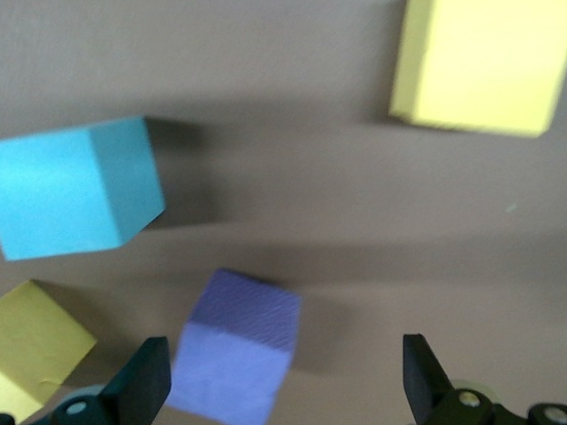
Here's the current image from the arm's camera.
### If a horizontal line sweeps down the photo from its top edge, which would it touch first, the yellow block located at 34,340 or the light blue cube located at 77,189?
the light blue cube

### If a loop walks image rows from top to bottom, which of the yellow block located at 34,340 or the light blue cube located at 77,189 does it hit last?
the yellow block

